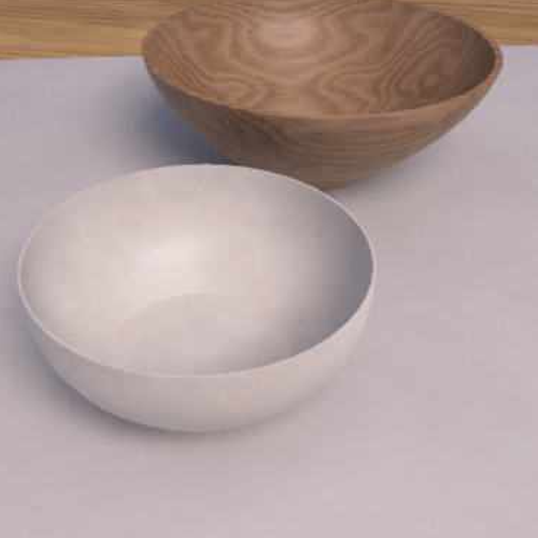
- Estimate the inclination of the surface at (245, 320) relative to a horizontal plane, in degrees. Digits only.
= 0
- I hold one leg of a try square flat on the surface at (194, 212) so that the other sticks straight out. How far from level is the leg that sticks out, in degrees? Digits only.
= 20
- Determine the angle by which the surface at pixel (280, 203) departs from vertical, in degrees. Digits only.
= 7
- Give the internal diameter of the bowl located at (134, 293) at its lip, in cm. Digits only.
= 11.9
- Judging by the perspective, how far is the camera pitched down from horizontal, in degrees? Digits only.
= 37
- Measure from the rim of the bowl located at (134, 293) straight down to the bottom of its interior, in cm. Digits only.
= 4.7
